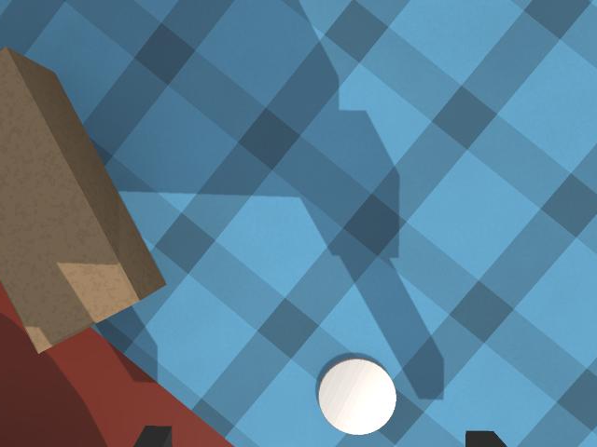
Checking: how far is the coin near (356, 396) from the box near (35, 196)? Approximately 9.7 centimetres
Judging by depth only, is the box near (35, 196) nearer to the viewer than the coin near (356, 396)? Yes
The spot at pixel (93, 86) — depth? Approximately 14.0 centimetres
